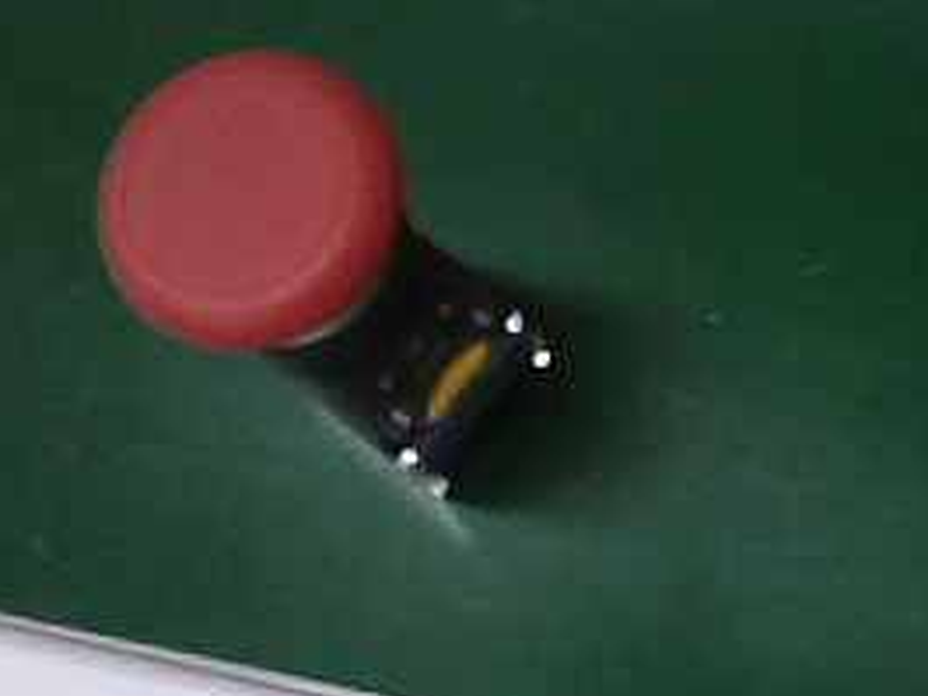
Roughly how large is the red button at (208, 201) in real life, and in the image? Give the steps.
Physical size: about 3.8 cm
Opposite edges: (99, 201), (400, 201)
Size in pixels = 400 - 99 = 301 px
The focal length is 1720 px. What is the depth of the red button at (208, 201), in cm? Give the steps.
Depth = focal length * physical size / size in pixels = 1720 * 3.8 / 301 = 21.7 cm
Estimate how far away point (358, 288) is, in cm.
22.3
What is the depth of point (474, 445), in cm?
27.5
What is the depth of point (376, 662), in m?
0.273
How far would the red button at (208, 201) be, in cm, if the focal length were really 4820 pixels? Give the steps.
Depth = focal length * physical size / size in pixels = 4820 * 3.8 / 301 = 60.9 cm
